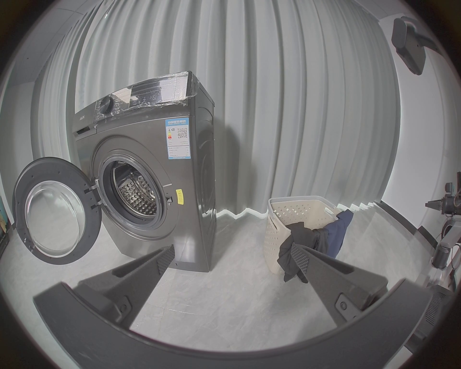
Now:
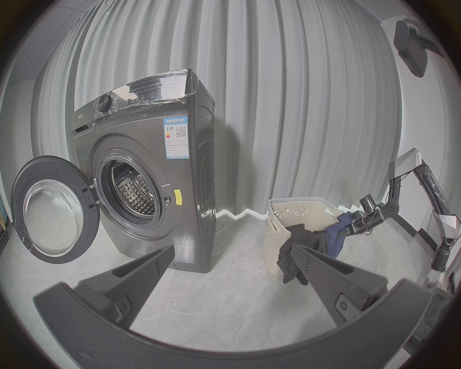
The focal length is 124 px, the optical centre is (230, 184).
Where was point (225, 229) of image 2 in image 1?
[225, 228]
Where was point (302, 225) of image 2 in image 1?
[302, 223]
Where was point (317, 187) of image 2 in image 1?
[316, 186]
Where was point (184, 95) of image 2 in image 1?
[185, 97]
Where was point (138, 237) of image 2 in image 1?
[140, 237]
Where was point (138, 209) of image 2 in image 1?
[139, 209]
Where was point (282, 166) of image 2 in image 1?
[281, 165]
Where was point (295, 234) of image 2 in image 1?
[295, 232]
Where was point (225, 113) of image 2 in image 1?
[224, 114]
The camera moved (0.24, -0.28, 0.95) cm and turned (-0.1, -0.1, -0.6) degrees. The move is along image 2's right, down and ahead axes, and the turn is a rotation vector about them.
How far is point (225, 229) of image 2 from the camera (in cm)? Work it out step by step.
Match in image 1: (225, 228)
Lens distortion: small
Without the rotation = (225, 228) rotated by (0.1, 0.1, 0.6) degrees = (225, 228)
Shift in y = 228 - 229 = -1 px, too small to triangulate
Depth by eye: about 92.1 cm
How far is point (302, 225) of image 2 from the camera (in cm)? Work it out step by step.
Match in image 1: (302, 223)
Lens distortion: too large to triangulate
Depth by eye: about 43.4 cm
